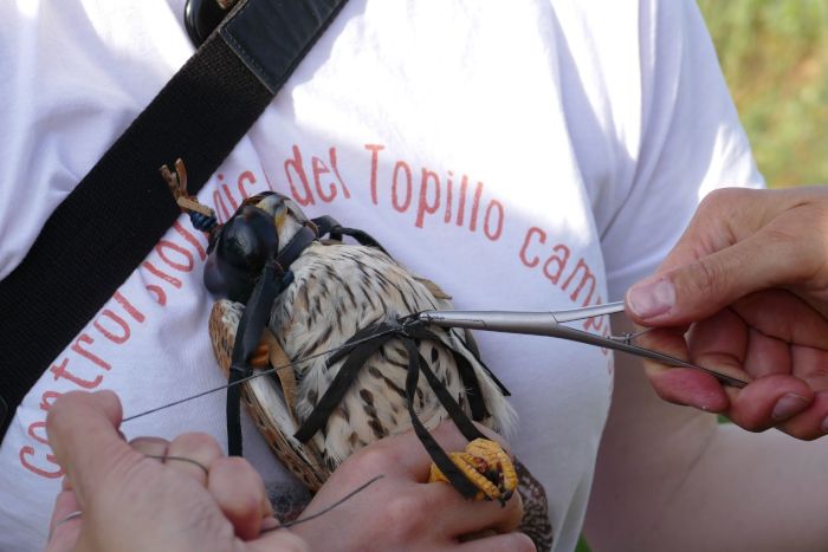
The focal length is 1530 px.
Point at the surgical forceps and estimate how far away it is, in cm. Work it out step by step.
Position in the image: (558, 330)
Edge pixels: (414, 316), (745, 382)
Apparent size = √((745 − 414)² + (382 − 316)²) = 338 px
Real size ≈ 13.6 cm
Distance = focal length × real size / apparent size = 1530 × 13.6 / 338 = 61.6 cm
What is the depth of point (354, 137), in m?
0.677
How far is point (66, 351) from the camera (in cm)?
60.5
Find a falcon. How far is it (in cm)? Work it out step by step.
Position in the image: (347, 342)
Edge pixels: (162, 171), (513, 491)
Apparent size = √((513 − 162)² + (491 − 171)²) = 475 px
Real size ≈ 18.9 cm
Distance = focal length × real size / apparent size = 1530 × 18.9 / 475 = 60.9 cm
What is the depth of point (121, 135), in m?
0.631
